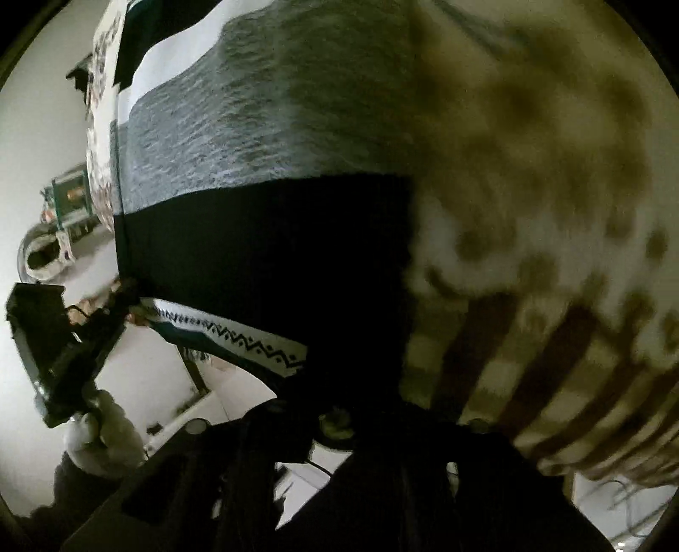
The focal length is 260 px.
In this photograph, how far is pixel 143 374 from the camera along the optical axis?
5.271 ft

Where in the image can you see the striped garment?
(263, 127)
